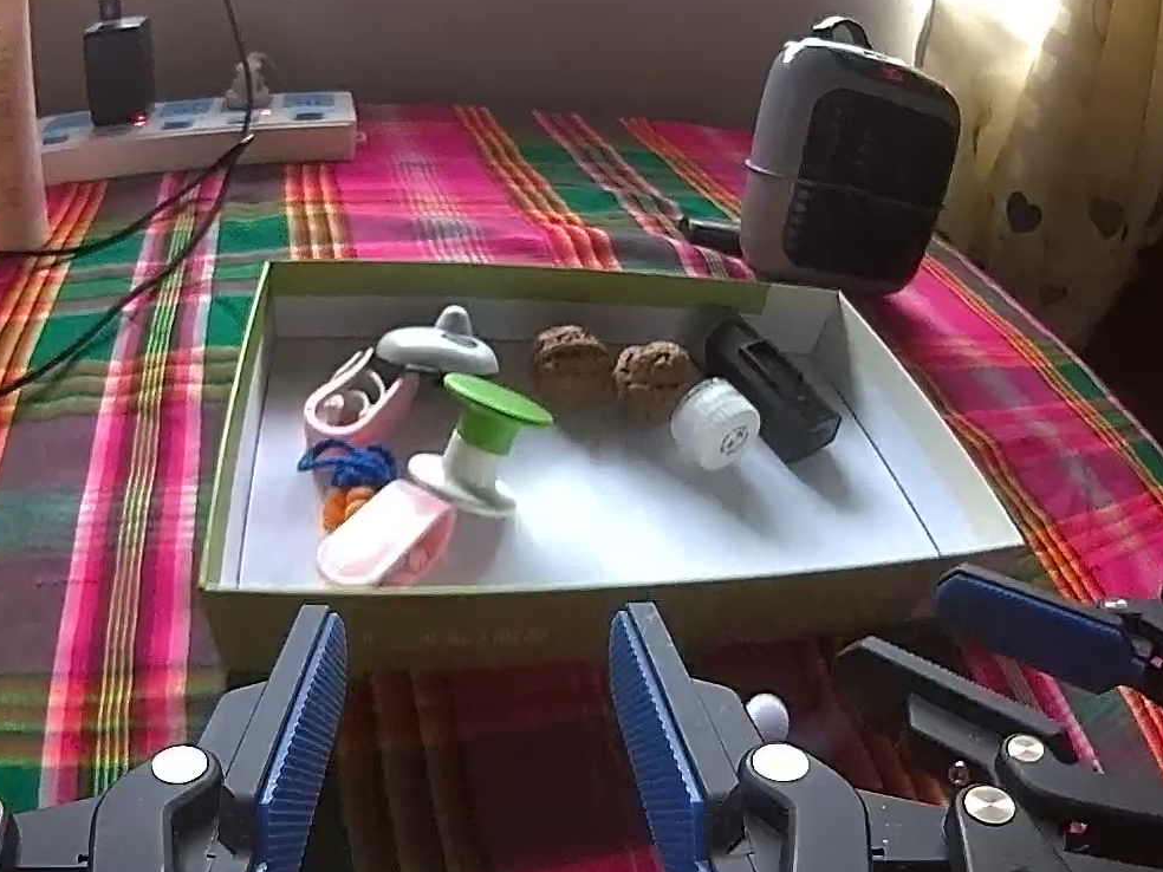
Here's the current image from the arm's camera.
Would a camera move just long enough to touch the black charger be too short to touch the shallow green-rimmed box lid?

no

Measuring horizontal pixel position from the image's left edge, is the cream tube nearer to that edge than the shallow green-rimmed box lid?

yes

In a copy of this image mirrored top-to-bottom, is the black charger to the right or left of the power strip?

right

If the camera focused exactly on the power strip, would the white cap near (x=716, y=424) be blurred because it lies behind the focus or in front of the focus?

in front of the focus

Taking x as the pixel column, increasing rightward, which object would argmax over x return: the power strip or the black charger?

the black charger

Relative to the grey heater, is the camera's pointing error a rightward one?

no

